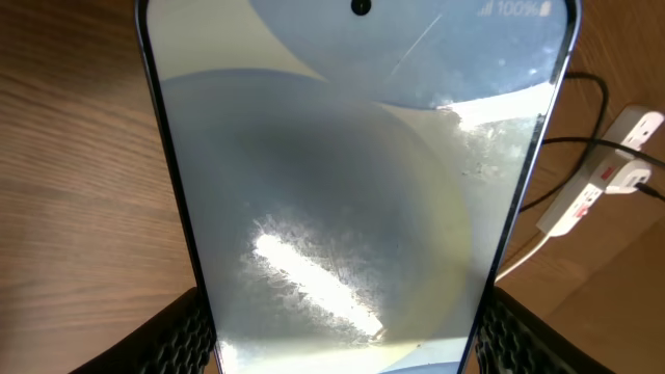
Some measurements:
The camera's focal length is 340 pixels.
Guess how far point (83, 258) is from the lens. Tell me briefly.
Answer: Point (83, 258) is at a depth of 10.5 inches.
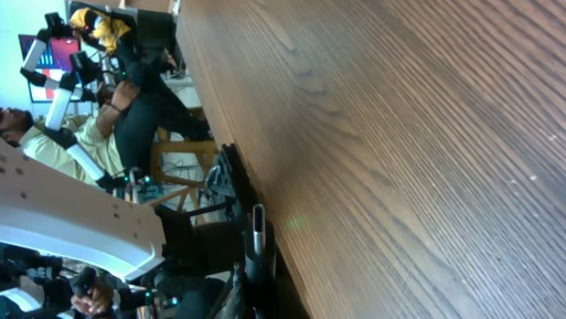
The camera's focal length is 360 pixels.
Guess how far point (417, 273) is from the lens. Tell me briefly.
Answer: Point (417, 273) is at a depth of 10.3 inches.
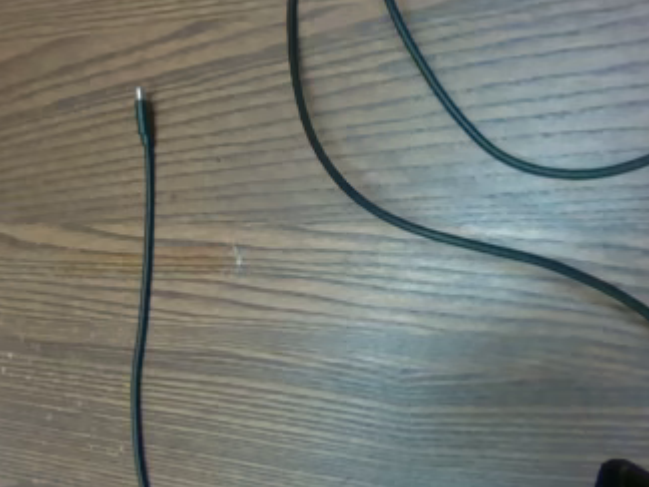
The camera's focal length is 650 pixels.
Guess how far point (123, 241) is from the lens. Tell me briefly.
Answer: Point (123, 241) is at a depth of 15.1 inches.
